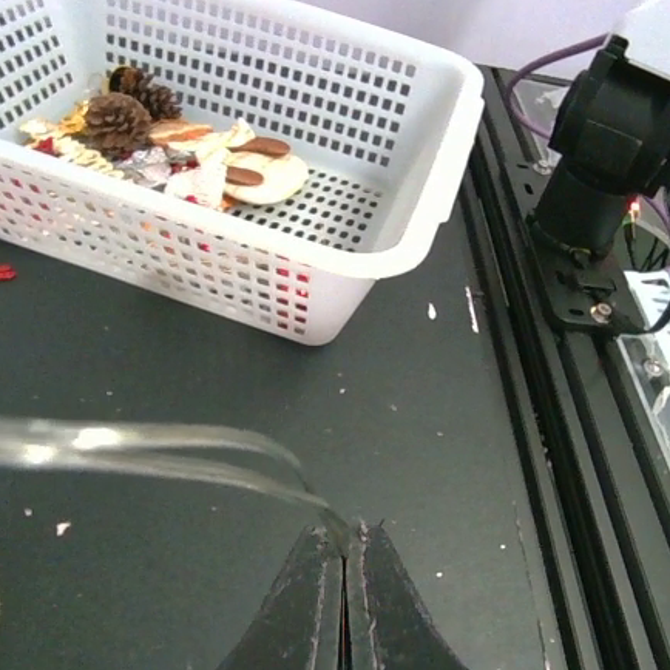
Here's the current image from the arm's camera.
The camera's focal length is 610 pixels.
<question>How far am I from the pine cone at column 118, row 122, measured at the fingertips, in m?</question>
<answer>I'd put it at 0.419 meters.</answer>
